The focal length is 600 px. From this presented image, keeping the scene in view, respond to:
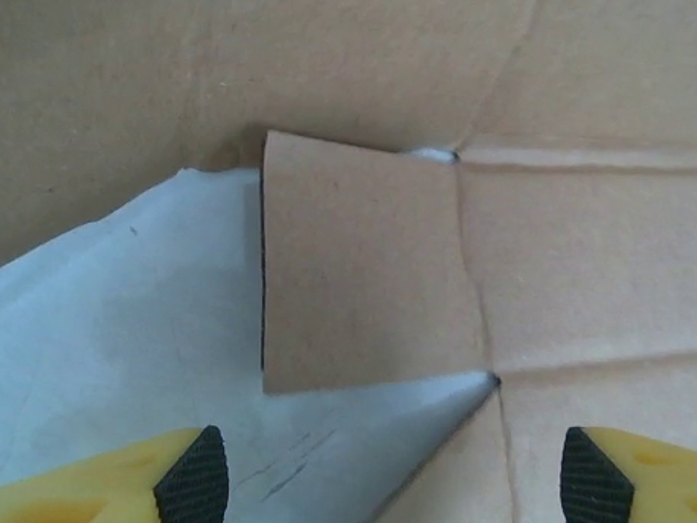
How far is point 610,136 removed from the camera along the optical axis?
0.455 ft

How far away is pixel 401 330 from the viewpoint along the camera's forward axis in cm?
12.5

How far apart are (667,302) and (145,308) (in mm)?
119

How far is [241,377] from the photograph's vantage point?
117 millimetres

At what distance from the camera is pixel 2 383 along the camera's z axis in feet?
0.35

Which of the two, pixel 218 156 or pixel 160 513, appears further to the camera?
pixel 218 156

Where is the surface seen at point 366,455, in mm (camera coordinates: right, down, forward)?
(4, 38, 121)

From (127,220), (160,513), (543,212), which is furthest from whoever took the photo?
(543,212)

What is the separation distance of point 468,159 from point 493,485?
71 millimetres

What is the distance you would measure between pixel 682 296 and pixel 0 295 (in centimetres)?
14.8

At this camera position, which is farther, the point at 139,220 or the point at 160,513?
the point at 139,220

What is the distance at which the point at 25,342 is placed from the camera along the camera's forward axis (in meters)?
0.11

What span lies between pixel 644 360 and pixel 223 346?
9.7 cm

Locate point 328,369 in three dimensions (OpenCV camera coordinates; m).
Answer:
(-0.004, 0.021, 0.120)

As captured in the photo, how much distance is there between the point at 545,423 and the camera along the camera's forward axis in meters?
0.13

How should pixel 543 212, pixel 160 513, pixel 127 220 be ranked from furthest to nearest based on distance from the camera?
1. pixel 543 212
2. pixel 127 220
3. pixel 160 513

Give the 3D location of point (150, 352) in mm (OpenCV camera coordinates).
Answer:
(-36, 17, 113)

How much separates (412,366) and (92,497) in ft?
0.22

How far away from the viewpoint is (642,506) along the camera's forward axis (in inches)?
2.58

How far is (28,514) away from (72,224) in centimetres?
5.7

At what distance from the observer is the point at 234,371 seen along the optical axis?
116 mm

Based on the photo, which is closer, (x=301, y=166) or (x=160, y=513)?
(x=160, y=513)

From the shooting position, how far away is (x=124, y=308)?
0.370 feet
